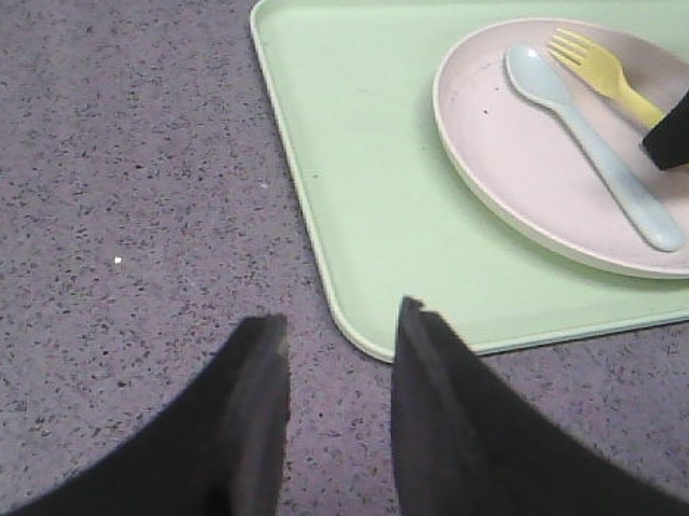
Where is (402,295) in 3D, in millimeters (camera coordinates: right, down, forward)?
(27, 18, 344)

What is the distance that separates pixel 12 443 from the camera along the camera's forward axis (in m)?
0.278

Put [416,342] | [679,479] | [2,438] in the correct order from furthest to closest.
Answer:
[679,479] > [2,438] > [416,342]

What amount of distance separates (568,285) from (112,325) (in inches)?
8.53

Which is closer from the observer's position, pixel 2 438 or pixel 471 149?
pixel 2 438

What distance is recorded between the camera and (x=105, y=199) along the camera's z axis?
35.0 cm

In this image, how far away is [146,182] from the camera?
361 millimetres

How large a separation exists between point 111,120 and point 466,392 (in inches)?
13.17

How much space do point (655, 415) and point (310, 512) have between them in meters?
0.161

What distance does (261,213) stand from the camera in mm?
361

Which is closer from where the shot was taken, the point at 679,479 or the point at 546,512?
the point at 546,512

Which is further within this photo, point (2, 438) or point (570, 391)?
point (570, 391)

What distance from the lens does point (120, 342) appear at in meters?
0.308

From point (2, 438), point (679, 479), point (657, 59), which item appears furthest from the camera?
point (657, 59)

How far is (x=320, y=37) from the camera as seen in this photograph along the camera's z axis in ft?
1.474

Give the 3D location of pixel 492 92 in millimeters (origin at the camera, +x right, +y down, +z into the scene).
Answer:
(91, -102, 439)

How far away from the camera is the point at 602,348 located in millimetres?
347

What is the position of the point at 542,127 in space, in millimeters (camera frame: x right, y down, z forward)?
(118, -78, 426)

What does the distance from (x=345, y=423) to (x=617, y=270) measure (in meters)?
0.152

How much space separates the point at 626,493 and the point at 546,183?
34.6 centimetres

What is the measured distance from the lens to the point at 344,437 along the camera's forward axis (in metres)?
0.301

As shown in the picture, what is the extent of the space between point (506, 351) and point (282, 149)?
0.514ft

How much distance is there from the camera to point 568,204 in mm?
392
